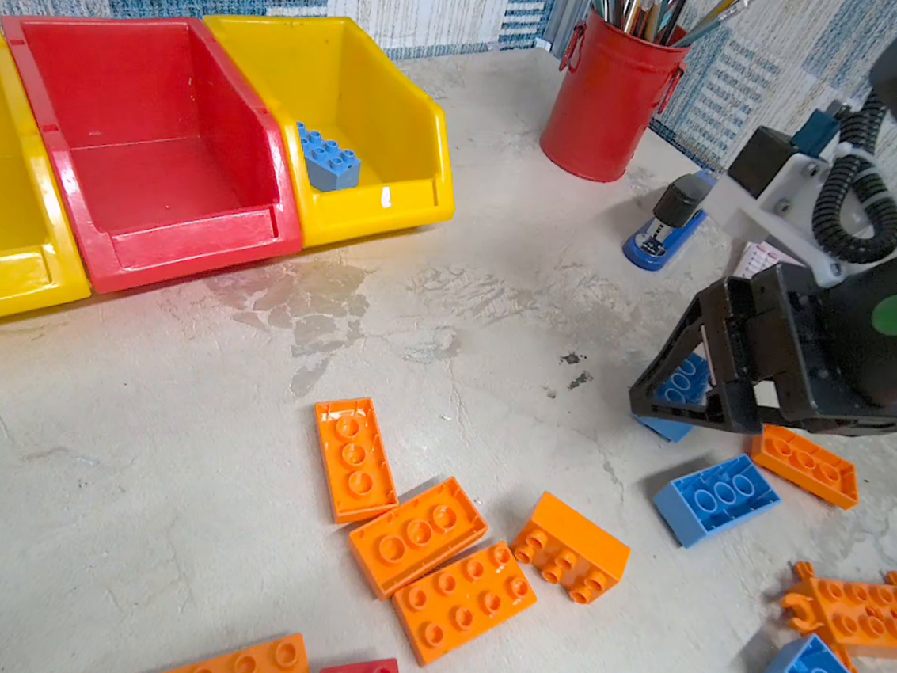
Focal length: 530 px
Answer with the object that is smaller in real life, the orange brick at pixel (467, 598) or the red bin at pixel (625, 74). the orange brick
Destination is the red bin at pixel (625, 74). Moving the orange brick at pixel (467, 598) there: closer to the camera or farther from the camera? farther
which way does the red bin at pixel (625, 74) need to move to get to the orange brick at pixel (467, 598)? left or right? left
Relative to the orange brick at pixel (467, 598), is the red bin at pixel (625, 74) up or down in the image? up
